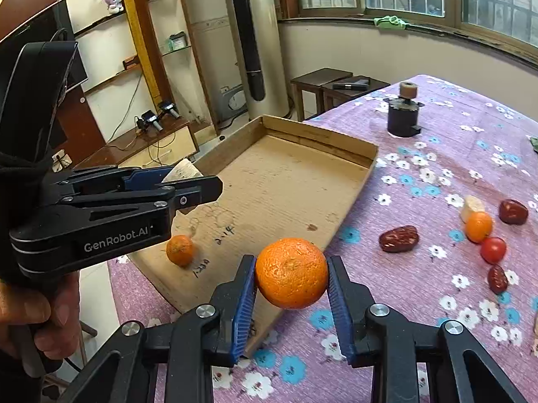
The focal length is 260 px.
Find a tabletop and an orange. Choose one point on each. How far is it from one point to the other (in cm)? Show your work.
Tabletop: pixel (446, 388), depth ≈ 4.7 cm
Orange: pixel (292, 272), depth ≈ 10.4 cm
Difference in the image plane ≈ 4.9 cm
Depth difference = 10.4 - 4.7 = 5.7 cm
Total distance = √(difference in the image plane² + depth difference²) = √(4.9² + 5.7²) = 7.5 cm
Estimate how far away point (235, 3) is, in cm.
141.6
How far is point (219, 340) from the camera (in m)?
0.069
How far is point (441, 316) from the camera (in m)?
0.191
